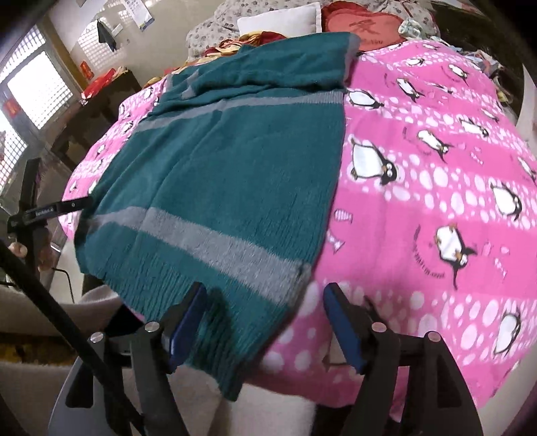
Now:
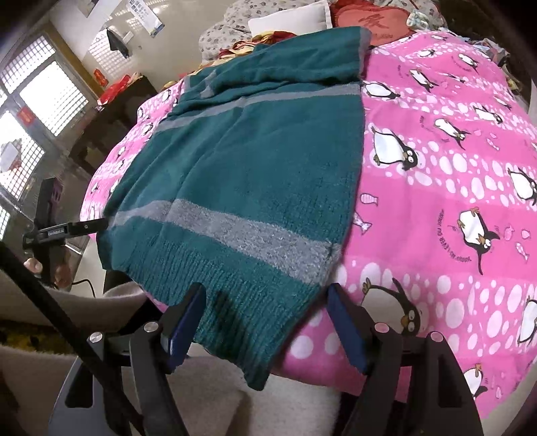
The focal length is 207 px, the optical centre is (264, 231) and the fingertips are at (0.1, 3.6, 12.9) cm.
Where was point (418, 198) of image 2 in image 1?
[395, 214]
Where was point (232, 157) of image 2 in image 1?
[209, 164]
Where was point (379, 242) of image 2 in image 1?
[352, 260]
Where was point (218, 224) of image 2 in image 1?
[192, 236]
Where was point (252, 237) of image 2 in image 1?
[224, 253]
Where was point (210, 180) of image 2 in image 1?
[185, 189]
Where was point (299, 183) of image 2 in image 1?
[273, 198]
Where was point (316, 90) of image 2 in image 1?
[297, 96]
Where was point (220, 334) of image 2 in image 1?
[196, 345]
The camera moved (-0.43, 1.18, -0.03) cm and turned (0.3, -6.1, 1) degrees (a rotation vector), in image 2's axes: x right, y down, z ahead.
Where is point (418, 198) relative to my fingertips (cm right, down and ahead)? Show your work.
Same point in image 1: (395, 214)
Lens distortion: too large to triangulate
Depth by eye: about 12.5 cm
Right of the camera: about 11.8 cm
Down from the camera: about -2.5 cm
From the fingertips = (right, down, depth) - fingertips = (11.8, -2.5, 12.5) - (0.1, 3.6, 12.9) = (11.7, -6.1, -0.4) cm
Between the fingers? no
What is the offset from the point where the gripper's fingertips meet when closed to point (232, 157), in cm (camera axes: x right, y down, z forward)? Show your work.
Same point in image 1: (209, 164)
Lens distortion: too large to triangulate
Depth by eye: about 20.3 cm
Right of the camera: about -3.3 cm
Down from the camera: about -7.7 cm
From the fingertips = (right, down, depth) - fingertips = (-3.3, -7.7, 20.3) - (0.1, 3.6, 12.9) = (-3.4, -11.3, 7.4) cm
Between the fingers? no
